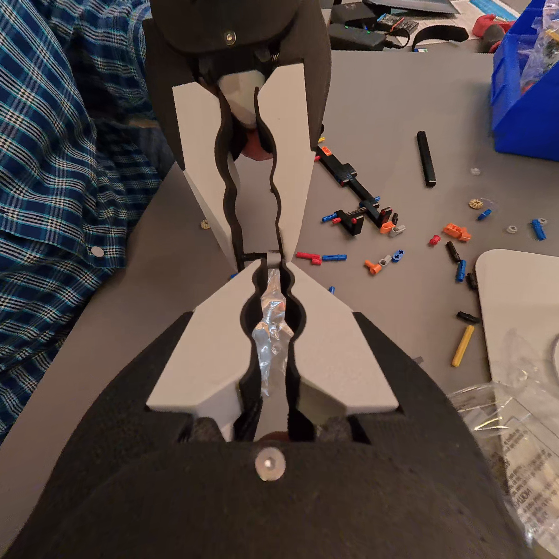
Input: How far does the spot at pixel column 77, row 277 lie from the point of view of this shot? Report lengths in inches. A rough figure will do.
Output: 9 inches
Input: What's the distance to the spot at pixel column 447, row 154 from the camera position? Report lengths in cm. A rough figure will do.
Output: 34 centimeters
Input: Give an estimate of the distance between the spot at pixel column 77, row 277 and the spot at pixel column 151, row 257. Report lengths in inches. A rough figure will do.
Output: 3 inches
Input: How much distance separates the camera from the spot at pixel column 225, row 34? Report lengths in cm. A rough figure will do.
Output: 13 centimeters
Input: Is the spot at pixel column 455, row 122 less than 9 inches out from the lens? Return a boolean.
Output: false
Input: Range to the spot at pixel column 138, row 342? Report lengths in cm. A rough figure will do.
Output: 22 centimeters
